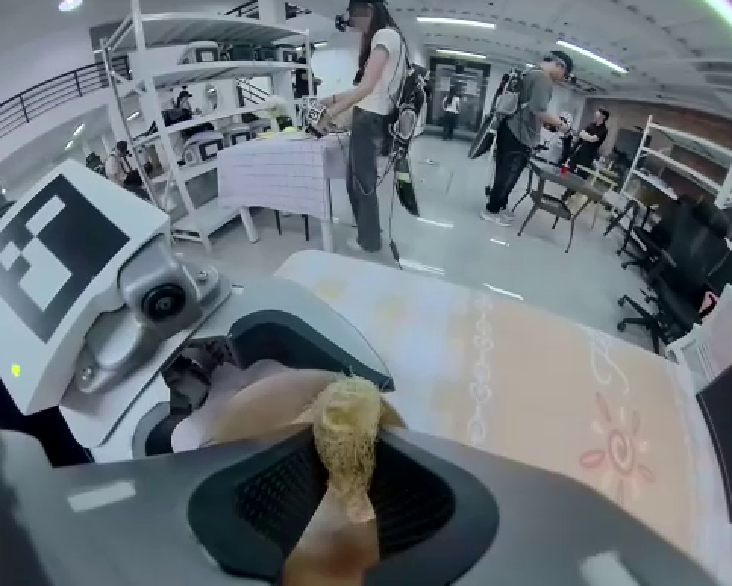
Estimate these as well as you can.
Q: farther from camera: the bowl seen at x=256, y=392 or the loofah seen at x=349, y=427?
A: The bowl.
